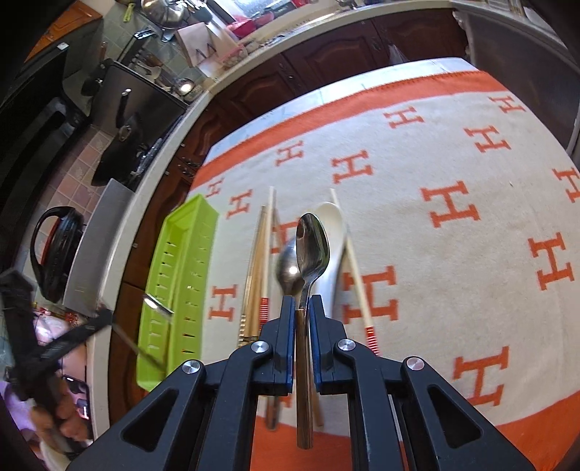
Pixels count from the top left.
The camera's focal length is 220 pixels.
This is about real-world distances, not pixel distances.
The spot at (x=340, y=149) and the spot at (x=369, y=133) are 0.05 m apart.
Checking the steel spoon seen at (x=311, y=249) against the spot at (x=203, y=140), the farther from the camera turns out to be the spot at (x=203, y=140).
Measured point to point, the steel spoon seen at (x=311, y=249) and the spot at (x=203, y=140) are 0.78 m apart.
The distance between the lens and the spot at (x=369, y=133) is 0.25 m.
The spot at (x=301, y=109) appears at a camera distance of 0.38 m.
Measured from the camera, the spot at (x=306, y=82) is 0.70 m away.
